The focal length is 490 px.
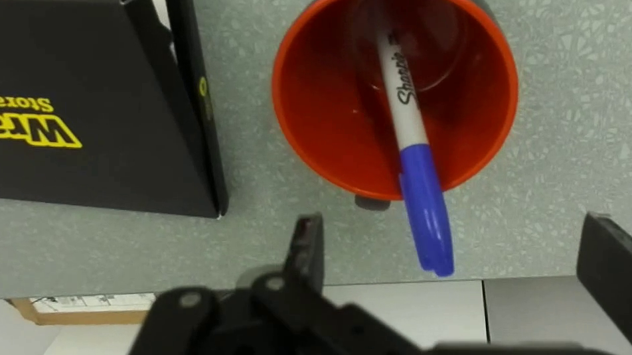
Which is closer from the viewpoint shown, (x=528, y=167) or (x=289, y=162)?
(x=528, y=167)

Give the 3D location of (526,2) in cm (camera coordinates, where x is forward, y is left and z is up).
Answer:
(22.6, -10.1, 8.4)

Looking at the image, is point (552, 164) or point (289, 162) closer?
point (552, 164)

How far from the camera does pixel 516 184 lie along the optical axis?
287mm

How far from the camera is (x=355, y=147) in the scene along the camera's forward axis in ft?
0.72

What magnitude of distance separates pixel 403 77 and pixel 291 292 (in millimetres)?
116

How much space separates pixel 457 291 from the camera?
0.54m

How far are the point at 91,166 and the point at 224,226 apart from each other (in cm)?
9.7

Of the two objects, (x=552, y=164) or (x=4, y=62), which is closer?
(x=4, y=62)

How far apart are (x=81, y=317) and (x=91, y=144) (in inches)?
22.51

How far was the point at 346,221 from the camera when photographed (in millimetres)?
328

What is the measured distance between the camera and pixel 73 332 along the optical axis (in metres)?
0.78

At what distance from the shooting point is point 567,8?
223mm

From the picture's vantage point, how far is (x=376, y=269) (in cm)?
35.3

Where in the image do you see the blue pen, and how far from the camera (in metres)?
(426, 208), 0.177 metres

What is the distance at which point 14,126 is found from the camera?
0.908ft

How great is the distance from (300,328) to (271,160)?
0.22 m

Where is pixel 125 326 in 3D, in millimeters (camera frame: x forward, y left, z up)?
(754, 283, -222)
